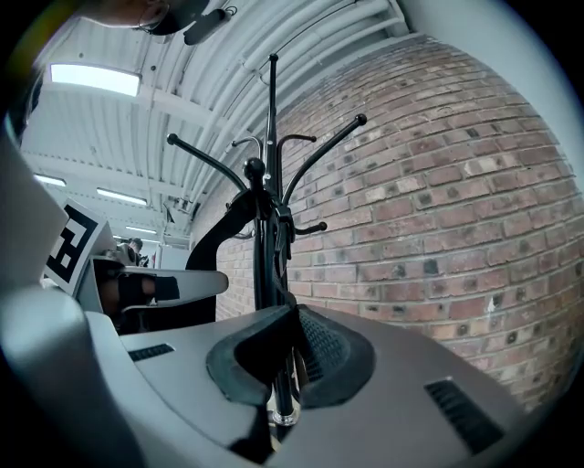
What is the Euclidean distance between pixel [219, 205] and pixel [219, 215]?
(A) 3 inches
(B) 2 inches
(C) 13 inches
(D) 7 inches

D

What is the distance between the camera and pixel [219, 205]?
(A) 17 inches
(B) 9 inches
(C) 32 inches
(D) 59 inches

D

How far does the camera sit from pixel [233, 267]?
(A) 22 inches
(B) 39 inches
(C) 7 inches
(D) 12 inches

B

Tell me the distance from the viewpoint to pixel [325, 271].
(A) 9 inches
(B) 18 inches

B

